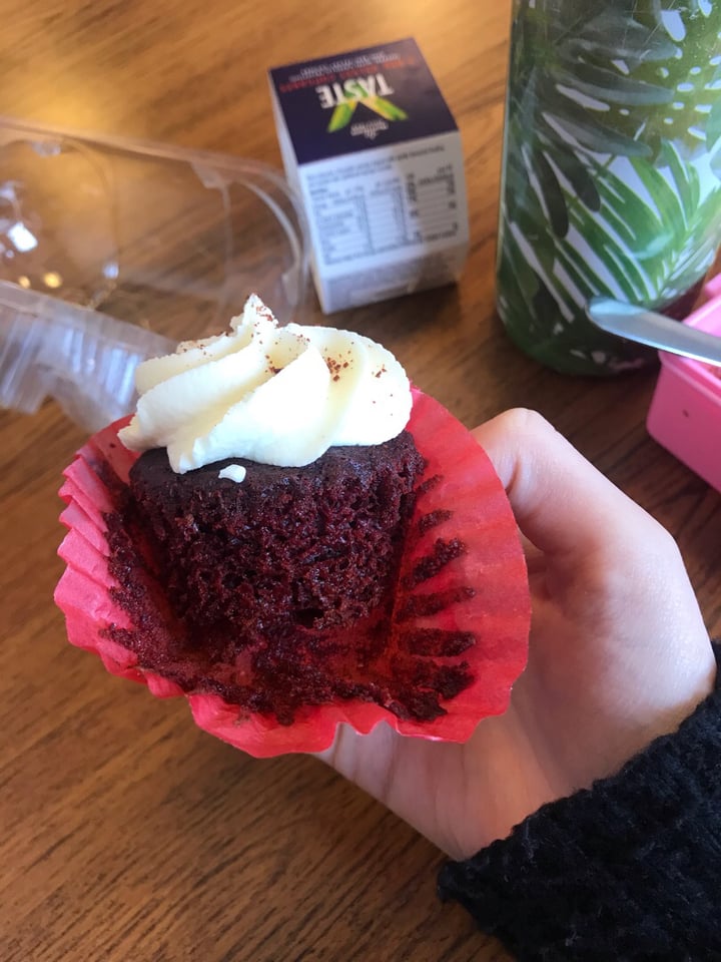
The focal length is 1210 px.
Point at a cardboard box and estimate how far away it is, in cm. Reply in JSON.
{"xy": [374, 172], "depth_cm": 30.9}
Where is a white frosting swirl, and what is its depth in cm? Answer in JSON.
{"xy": [267, 395], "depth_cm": 22.3}
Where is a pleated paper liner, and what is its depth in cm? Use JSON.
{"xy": [416, 610], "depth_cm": 24.3}
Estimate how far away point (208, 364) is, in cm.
22.9
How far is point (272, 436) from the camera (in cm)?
22.5
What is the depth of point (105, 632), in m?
0.22
